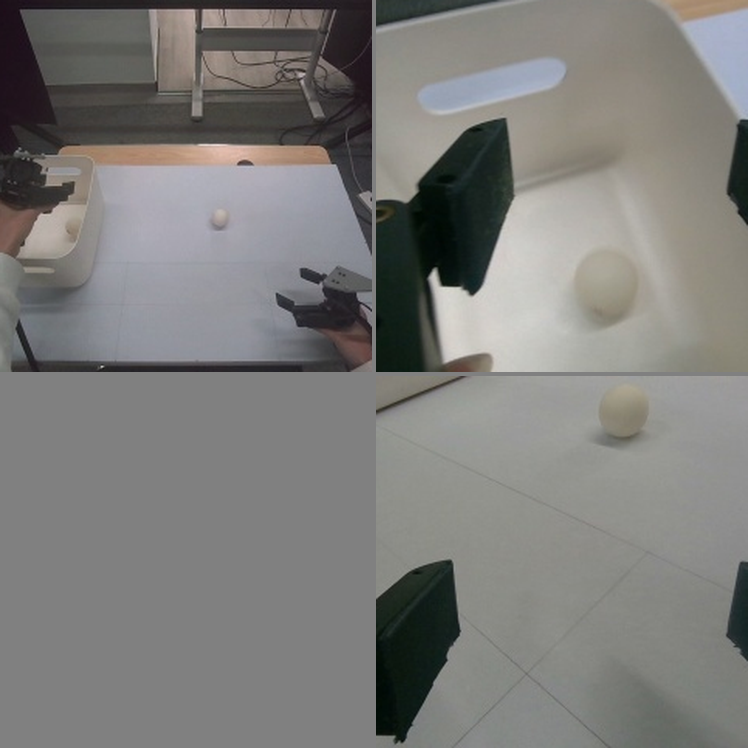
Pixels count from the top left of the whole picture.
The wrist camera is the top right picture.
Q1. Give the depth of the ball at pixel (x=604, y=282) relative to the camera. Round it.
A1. 0.25 m

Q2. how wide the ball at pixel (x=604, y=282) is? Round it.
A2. 0.04 m

